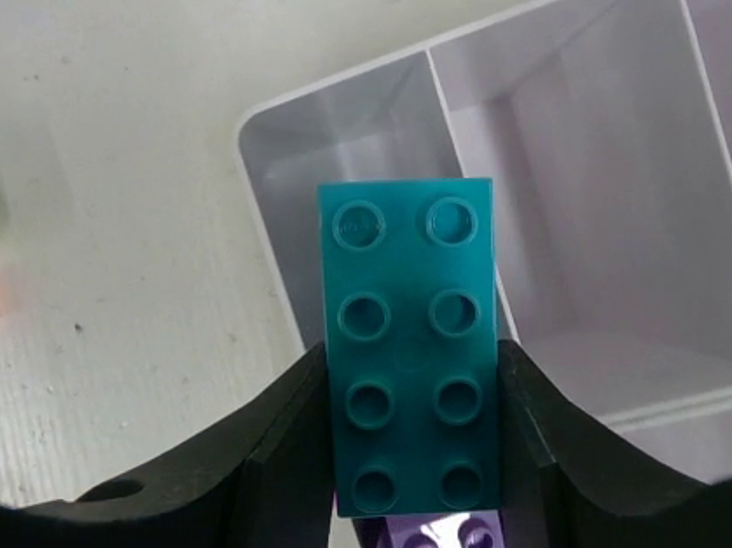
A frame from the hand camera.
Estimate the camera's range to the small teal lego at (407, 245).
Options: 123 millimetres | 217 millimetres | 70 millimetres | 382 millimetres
123 millimetres
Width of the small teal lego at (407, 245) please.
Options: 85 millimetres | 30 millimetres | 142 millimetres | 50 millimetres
30 millimetres
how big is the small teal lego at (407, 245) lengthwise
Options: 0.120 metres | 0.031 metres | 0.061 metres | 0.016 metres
0.061 metres
